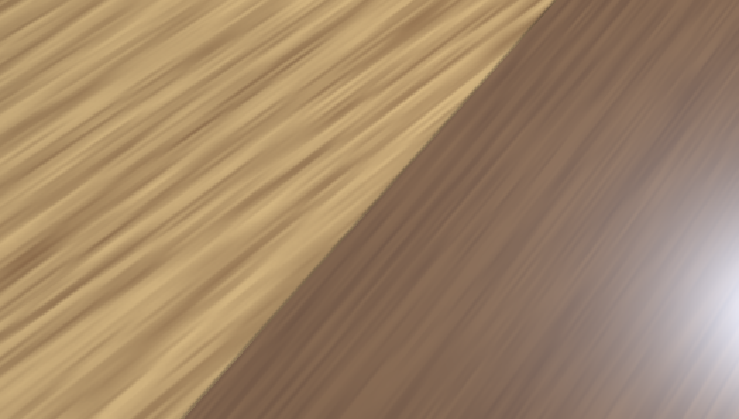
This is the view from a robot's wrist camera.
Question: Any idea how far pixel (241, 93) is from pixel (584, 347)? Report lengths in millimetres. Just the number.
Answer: 112

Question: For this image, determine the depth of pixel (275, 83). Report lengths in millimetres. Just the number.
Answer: 202

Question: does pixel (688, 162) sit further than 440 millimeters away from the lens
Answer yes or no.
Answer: no

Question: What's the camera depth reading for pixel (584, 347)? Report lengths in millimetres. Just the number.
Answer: 175

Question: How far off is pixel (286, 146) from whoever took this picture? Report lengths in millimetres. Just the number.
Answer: 196

